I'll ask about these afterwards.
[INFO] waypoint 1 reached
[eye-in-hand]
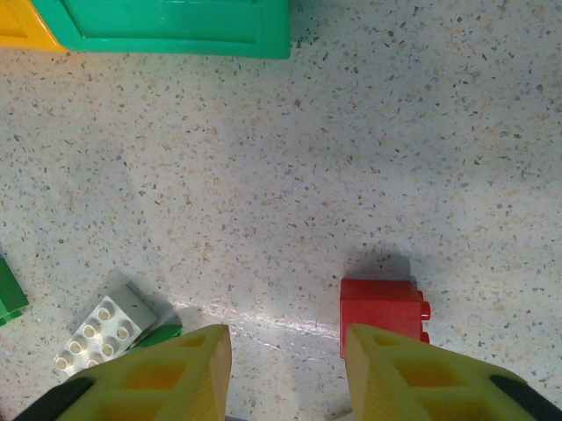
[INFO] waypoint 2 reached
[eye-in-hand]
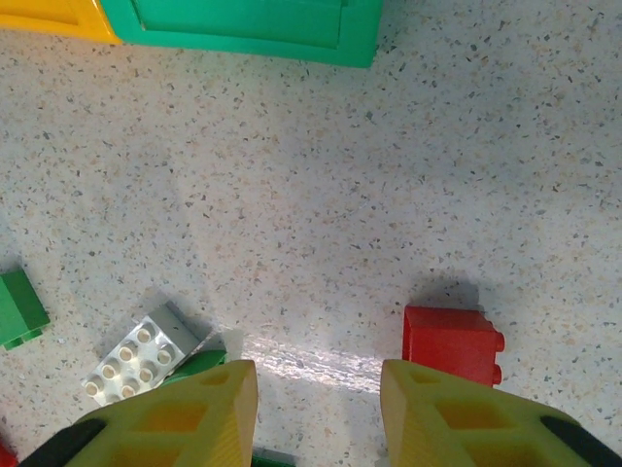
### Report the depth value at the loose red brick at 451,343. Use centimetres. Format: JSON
{"estimate_cm": 17.3}

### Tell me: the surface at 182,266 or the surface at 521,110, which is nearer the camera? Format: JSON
{"estimate": "surface at 521,110"}

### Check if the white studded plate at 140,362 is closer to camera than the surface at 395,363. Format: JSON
{"estimate": false}

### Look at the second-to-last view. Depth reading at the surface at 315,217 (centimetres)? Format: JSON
{"estimate_cm": 19.6}

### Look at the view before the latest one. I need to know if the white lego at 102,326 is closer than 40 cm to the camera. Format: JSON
{"estimate": true}

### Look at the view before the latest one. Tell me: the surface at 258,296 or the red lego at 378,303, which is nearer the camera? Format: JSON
{"estimate": "red lego at 378,303"}

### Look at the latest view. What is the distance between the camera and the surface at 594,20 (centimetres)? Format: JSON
{"estimate_cm": 17.6}

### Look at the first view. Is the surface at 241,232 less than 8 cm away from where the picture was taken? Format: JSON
{"estimate": false}

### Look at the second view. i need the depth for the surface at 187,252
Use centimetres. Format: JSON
{"estimate_cm": 22.0}

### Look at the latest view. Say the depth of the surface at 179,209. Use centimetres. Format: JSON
{"estimate_cm": 21.8}

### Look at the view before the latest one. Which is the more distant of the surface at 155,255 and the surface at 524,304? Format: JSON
{"estimate": "surface at 155,255"}

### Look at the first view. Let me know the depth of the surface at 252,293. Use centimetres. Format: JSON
{"estimate_cm": 20.9}

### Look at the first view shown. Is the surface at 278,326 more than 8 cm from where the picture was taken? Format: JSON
{"estimate": true}

